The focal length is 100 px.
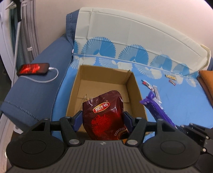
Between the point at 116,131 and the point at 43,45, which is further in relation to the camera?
the point at 43,45

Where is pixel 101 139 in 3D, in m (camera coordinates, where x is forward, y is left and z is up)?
(0.136, 0.003, -0.077)

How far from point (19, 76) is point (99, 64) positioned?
54.8 cm

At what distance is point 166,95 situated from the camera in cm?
59.7

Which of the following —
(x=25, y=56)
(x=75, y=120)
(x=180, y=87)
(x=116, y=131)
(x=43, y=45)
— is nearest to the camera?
(x=75, y=120)

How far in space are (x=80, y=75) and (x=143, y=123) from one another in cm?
46.1

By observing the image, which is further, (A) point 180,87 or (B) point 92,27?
(A) point 180,87

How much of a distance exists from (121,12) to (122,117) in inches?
28.97

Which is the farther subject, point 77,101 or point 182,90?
point 182,90

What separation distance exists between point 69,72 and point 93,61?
0.688 ft

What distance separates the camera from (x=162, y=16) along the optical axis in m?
0.62

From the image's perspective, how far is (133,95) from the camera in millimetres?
462

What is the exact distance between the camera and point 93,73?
517 mm

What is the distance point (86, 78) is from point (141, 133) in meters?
0.49

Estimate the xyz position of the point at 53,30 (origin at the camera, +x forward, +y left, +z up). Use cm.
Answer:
(76.4, 49.7, 57.3)

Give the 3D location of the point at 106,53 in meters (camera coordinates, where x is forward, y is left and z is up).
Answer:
(0.743, -0.019, 0.273)

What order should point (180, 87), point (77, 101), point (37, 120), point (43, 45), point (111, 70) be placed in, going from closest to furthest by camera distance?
point (37, 120), point (77, 101), point (111, 70), point (180, 87), point (43, 45)

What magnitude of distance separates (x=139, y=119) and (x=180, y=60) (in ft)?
3.42

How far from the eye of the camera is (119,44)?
699 mm

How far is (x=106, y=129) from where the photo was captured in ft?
0.45

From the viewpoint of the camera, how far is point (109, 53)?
29.30 inches

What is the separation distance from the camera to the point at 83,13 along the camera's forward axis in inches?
21.72

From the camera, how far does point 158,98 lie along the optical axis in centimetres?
56.6
